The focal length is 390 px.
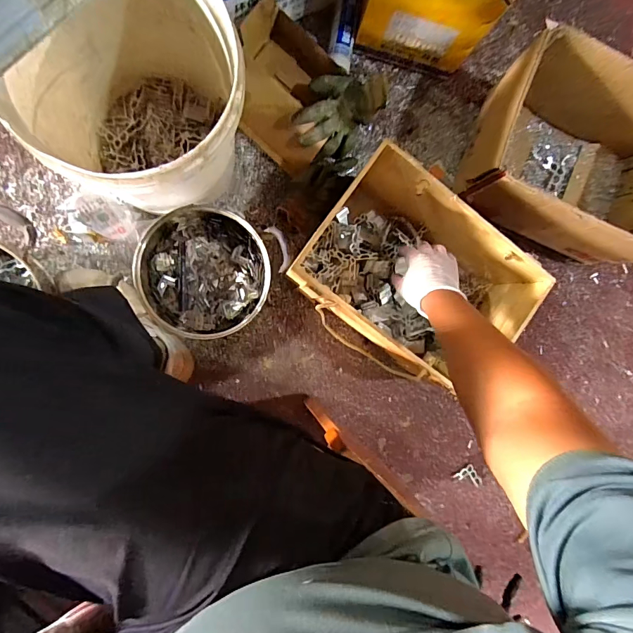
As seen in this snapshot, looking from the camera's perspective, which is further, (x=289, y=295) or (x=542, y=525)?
(x=289, y=295)

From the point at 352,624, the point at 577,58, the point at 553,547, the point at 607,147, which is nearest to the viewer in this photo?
the point at 553,547

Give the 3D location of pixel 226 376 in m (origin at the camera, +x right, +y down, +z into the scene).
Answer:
(-0.181, 0.120, 0.786)

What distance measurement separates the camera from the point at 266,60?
770 mm

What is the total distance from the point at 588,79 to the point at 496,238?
0.401 m

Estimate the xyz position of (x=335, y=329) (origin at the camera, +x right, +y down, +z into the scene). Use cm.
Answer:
(4.0, 2.7, 81.7)

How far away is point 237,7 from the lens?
669 mm

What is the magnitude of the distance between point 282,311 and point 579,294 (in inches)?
26.51

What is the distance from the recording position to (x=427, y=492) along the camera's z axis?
84.3cm

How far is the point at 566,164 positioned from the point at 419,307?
0.571 meters

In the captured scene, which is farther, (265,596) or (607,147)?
(607,147)

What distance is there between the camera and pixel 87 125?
68.8 cm

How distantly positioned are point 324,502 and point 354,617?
88mm

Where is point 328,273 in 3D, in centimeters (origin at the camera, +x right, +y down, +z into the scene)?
(2.3, -8.0, 74.0)

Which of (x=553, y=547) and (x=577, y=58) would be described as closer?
(x=553, y=547)

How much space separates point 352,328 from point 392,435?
0.826ft

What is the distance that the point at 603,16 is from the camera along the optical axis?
36.06 inches

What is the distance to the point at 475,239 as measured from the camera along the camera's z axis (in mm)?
674

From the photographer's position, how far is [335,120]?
0.717 m

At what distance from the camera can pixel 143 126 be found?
2.385 feet

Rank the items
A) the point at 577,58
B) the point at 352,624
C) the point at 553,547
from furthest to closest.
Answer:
1. the point at 577,58
2. the point at 352,624
3. the point at 553,547

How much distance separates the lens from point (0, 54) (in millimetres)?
410

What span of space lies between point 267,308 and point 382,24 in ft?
1.854
